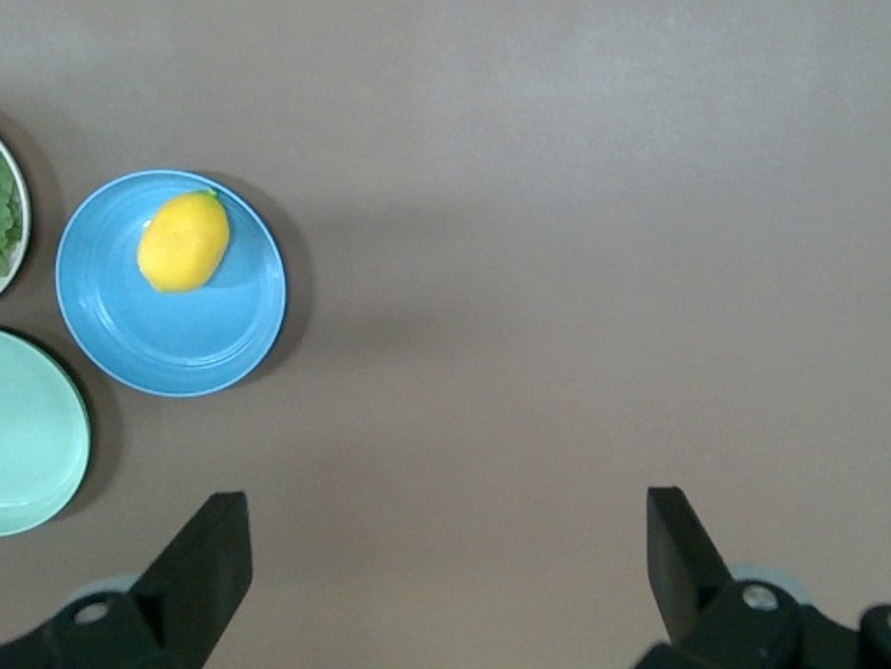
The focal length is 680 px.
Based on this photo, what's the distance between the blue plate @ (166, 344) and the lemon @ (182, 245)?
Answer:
0.12 metres
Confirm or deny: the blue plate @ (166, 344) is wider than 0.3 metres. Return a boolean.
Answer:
False
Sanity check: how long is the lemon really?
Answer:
0.09 metres
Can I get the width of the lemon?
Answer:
0.06 metres
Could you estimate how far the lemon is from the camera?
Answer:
0.53 metres
